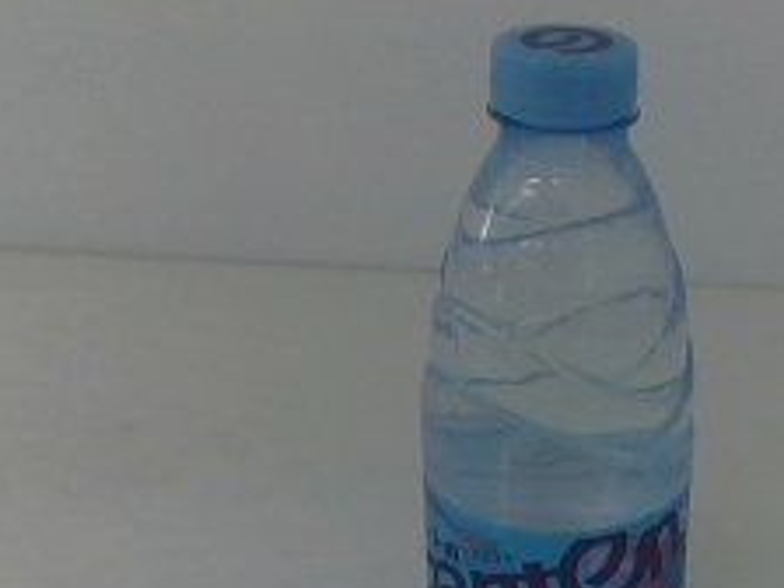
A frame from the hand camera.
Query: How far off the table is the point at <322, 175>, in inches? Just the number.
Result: 1.3
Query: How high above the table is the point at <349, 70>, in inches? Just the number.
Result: 3.0
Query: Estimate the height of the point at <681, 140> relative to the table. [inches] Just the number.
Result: 2.3
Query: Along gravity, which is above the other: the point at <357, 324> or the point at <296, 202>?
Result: point at <296, 202>
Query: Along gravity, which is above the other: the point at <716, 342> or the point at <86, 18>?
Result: point at <86, 18>
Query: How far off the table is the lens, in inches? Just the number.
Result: 9.9
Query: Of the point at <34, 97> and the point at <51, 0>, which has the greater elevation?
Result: point at <51, 0>
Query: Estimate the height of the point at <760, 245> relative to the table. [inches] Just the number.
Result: 0.6
